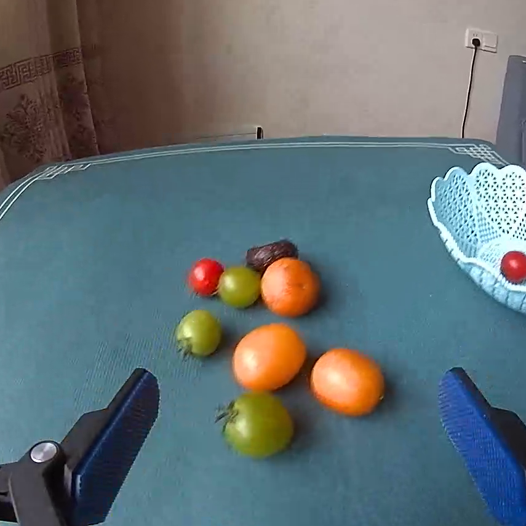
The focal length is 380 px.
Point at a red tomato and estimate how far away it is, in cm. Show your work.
Location: (202, 279)
Edge pixels: (198, 294), (210, 259)
Apparent size = √((210 - 198)² + (294 - 259)²) = 37 px
Real size ≈ 2.7 cm
Depth = focal length × real size / apparent size = 380 × 2.7 / 37 = 27.7 cm
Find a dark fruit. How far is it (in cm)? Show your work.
Location: (260, 257)
Edge pixels: (247, 265), (293, 243)
Apparent size = √((293 - 247)² + (265 - 243)²) = 51 px
Real size ≈ 3.8 cm
Depth = focal length × real size / apparent size = 380 × 3.8 / 51 = 28.3 cm
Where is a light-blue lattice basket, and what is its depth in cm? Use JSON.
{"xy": [485, 212], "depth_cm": 35.3}
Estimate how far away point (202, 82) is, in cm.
128.1
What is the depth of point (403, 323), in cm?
26.4
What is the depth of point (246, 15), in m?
1.147
